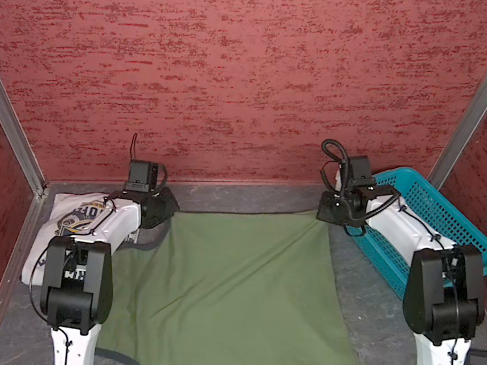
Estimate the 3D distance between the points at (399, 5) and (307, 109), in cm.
29.8
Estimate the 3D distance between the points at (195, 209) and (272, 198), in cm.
23.1
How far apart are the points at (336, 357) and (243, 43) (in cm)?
72.9
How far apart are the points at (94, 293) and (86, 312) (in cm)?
3.1
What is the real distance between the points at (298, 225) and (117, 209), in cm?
49.1
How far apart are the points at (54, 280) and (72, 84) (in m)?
0.594
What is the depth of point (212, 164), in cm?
121.9
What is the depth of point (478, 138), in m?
1.077
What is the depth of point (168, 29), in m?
0.906
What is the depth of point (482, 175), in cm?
105.8
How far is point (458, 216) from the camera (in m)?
1.046
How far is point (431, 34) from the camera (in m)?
0.923
